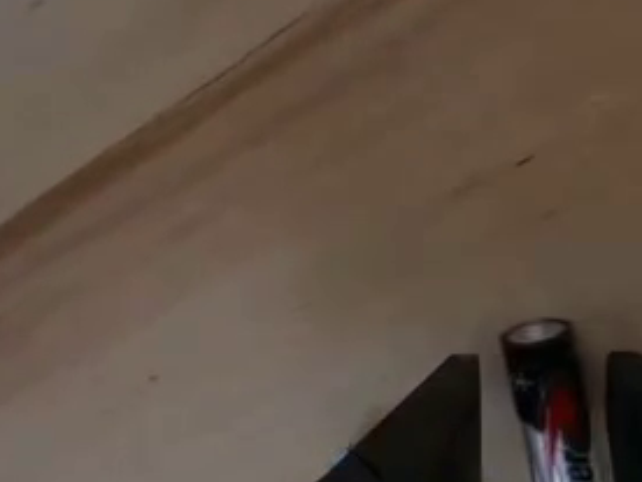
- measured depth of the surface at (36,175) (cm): 13
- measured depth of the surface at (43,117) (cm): 13
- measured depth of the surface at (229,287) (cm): 12
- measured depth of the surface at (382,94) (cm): 10
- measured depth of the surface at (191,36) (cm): 11
